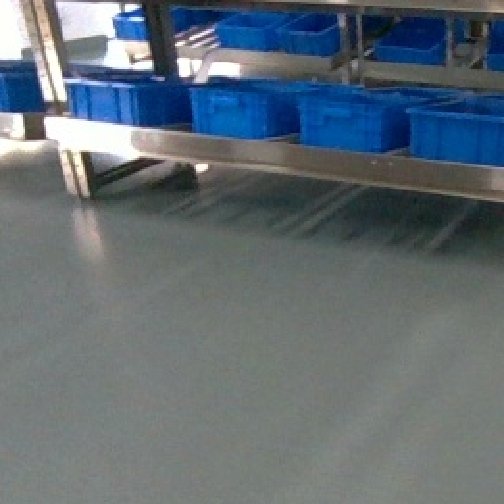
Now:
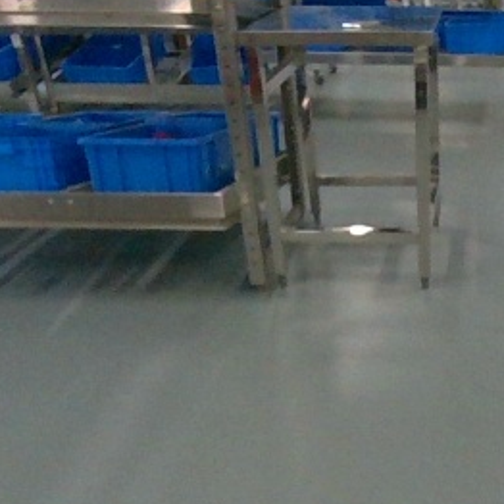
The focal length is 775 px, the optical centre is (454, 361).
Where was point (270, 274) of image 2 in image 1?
out of view
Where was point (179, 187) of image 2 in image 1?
[486, 160]
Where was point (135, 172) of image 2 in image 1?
[449, 143]
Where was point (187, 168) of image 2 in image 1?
[496, 143]
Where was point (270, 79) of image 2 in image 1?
out of view
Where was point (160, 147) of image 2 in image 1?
[476, 122]
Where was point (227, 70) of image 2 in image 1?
out of view
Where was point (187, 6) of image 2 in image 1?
out of view
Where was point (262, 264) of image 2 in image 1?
out of view
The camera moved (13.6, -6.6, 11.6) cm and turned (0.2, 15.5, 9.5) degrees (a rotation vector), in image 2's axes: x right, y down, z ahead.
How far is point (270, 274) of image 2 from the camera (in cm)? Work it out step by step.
In image 1: out of view, so can't triangulate
Depth by eye ≈ 250.0 cm
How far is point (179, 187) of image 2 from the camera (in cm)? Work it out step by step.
In image 1: (486, 160)
Lens distortion: small
With the camera's turn undone = (486, 160) rotated by (-0.2, -15.5, -9.5) degrees = (239, 172)
Shift in x = 239 - 179 = 60 px
Pixels from centre = 239 - 454 = -215 px
Depth = (focal length · move right - pixels from centre · move ahead) / shift = (775 · 13.6 - (-215) · 11.6) / 60 = (10540 - (-2494)) / 60 = 13034 / 60 = 217.2 cm
